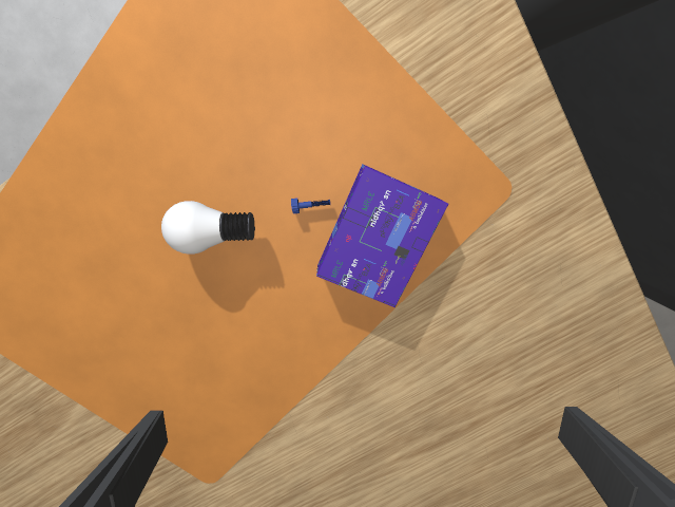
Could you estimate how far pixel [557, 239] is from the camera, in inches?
Approx. 14.8 in

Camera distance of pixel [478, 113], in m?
Approx. 0.340 m

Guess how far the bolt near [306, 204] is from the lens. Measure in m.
Approx. 0.350 m

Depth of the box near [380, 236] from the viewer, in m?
Approx. 0.335 m

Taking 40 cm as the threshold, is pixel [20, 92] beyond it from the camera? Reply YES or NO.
YES

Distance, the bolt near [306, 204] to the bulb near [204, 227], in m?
Approx. 0.093 m

